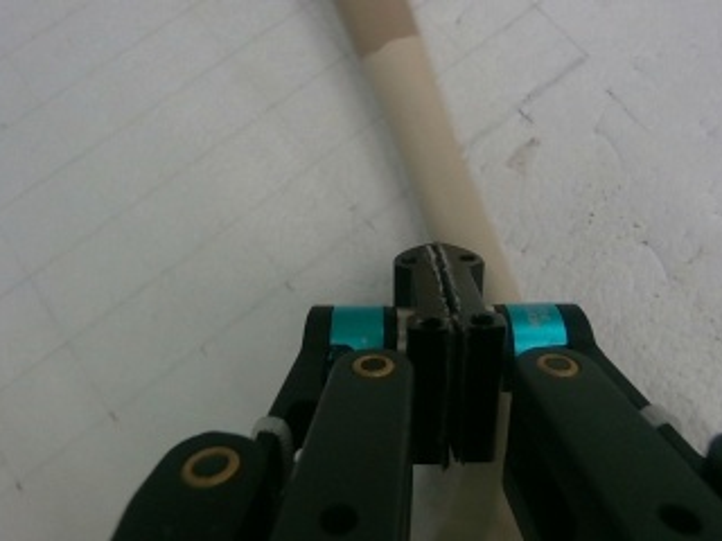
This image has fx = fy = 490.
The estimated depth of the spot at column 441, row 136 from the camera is 12 cm.
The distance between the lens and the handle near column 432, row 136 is 12 cm.
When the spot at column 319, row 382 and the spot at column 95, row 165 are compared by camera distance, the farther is the spot at column 95, row 165.
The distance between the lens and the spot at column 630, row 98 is 12 cm.
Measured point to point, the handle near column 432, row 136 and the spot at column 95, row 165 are 8 cm apart.
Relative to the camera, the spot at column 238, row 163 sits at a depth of 12 cm.
